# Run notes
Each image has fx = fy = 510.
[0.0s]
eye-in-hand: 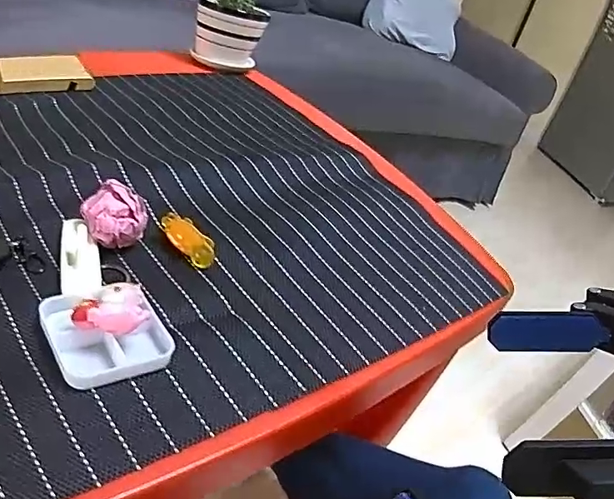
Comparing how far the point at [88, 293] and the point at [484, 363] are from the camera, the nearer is the point at [88, 293].
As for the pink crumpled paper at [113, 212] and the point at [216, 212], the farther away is the point at [216, 212].
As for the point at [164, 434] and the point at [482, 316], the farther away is the point at [482, 316].
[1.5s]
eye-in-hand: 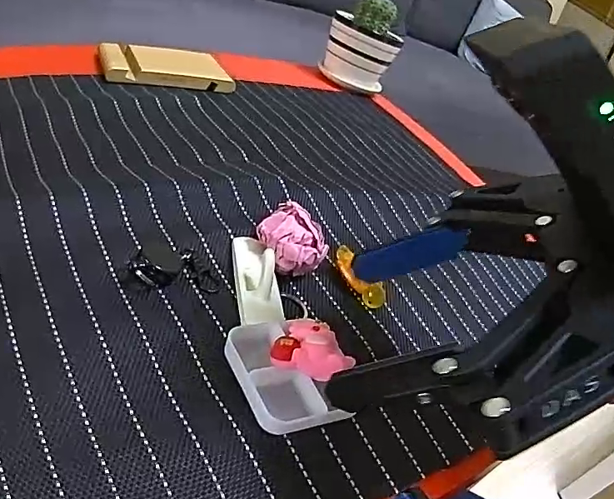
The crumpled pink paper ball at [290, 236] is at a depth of 29 cm.
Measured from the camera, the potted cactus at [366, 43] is 61 cm away.
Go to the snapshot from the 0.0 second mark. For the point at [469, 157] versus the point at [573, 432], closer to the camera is the point at [573, 432].
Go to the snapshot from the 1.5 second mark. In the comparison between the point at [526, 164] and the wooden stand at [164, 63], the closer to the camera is the wooden stand at [164, 63].
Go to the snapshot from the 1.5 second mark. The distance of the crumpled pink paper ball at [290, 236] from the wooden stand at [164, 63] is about 29 cm.
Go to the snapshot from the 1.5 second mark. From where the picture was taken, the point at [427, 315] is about 33 cm away.
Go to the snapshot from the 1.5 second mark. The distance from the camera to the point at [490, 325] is 36 cm.
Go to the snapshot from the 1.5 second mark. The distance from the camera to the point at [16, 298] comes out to 22 cm.
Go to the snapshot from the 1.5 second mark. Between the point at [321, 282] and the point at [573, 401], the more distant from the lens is the point at [321, 282].
